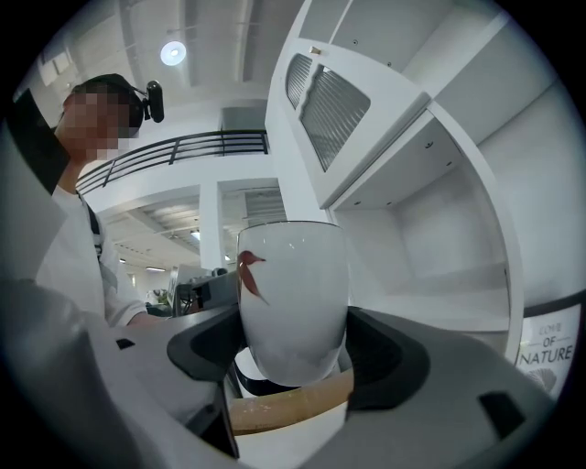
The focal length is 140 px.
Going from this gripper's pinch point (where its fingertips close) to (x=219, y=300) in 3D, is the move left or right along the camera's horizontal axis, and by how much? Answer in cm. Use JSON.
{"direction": "left", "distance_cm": 6.6}

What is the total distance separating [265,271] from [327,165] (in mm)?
302

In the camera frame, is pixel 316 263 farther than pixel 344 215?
No

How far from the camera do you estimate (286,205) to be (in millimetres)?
1561

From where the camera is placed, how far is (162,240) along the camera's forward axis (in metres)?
2.555

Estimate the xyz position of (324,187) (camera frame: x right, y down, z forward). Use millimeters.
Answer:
(75, -108, 304)

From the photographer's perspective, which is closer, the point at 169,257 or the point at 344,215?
the point at 344,215

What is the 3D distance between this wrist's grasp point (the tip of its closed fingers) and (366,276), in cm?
26.0

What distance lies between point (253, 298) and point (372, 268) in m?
0.320

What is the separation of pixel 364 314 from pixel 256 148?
8.679ft

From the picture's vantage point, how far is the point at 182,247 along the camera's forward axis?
2973mm

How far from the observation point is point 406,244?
359mm

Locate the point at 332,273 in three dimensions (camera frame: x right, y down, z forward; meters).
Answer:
(0.021, 0.020, 0.067)

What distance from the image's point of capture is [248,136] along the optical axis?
2175 mm

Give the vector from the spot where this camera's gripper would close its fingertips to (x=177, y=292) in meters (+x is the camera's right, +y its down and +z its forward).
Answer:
(-0.142, 0.023, 0.035)

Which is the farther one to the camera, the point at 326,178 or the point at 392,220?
the point at 392,220

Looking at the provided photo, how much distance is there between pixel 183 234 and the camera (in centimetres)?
280.3

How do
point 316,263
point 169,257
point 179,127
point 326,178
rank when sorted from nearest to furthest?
point 316,263 < point 326,178 < point 179,127 < point 169,257

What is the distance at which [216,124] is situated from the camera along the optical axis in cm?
226.9

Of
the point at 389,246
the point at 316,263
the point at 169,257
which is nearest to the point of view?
the point at 316,263

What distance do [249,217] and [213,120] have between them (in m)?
2.367

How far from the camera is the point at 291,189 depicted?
1.326m

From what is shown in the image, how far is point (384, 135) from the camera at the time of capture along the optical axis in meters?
0.144

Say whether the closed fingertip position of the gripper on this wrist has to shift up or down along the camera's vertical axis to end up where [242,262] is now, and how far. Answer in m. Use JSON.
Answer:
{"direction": "up", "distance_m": 0.038}

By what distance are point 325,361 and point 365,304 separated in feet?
0.845

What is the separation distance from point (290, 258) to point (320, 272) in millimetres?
16

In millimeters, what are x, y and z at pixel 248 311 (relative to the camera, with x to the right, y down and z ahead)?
(-23, 42, 67)
